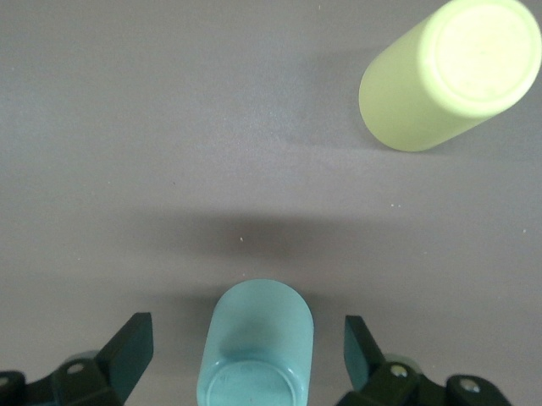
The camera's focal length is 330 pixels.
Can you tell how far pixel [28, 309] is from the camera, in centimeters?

About 24.5 centimetres.

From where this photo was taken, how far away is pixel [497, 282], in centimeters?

About 23.6 centimetres.

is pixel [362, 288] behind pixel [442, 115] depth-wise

Yes.

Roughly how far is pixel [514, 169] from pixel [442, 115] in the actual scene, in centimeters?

About 11.5 centimetres.

